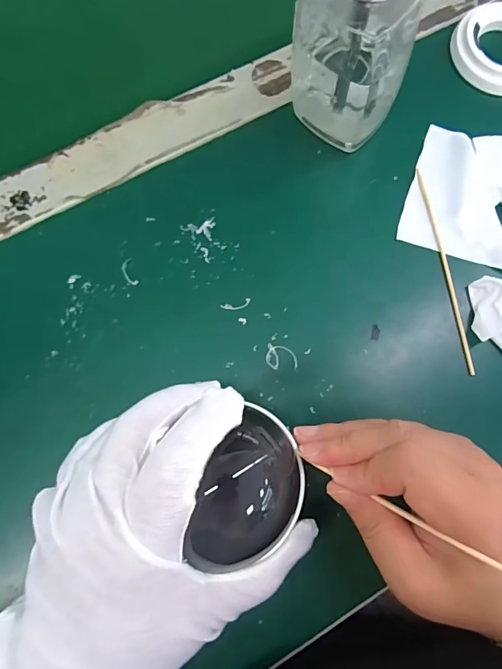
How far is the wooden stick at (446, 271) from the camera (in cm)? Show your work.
Opposite edges: (417, 167), (473, 376)
True size ≈ 14.5 cm
Size in the image = √((473 - 417)² + (376 - 167)²) = 216 px
Focal length ≈ 400 px
Distance from the camera = focal length × true size / size in the image = 400 × 14.5 / 216 = 26.9 cm
